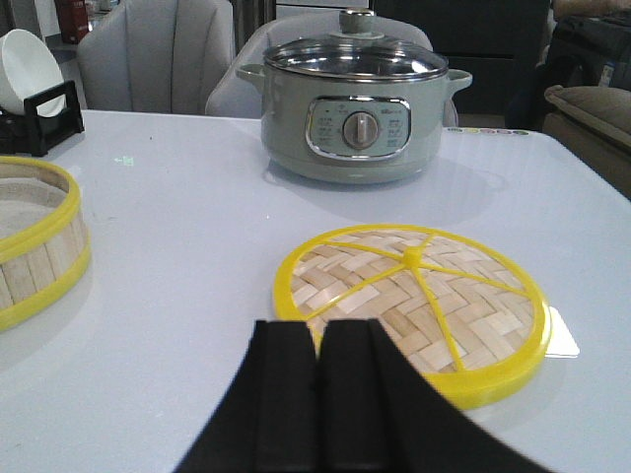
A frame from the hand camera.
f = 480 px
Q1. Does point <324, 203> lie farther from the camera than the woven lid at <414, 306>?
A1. Yes

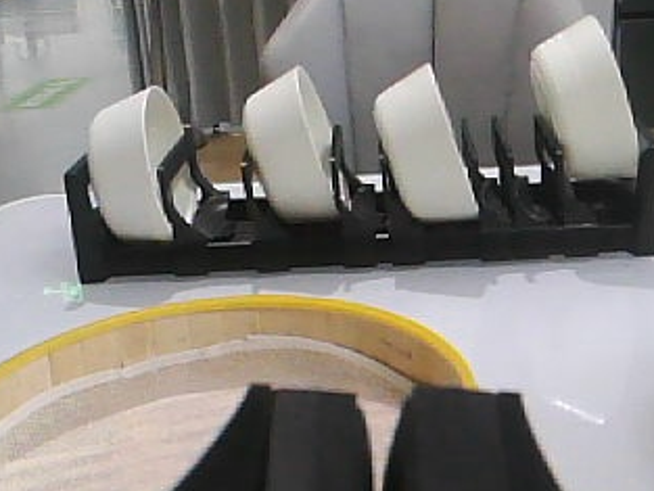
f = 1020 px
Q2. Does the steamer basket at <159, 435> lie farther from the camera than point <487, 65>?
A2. No

